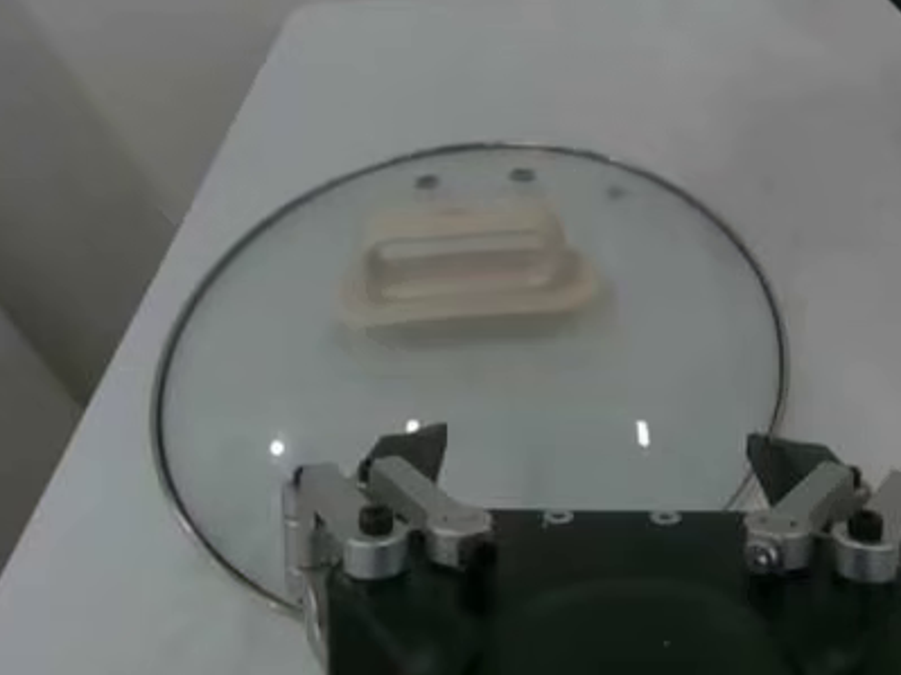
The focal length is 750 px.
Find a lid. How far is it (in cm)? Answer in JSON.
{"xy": [502, 292], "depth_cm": 31.9}
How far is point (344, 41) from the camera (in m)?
0.56
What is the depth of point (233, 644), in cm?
25.5
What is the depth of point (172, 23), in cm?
61.4
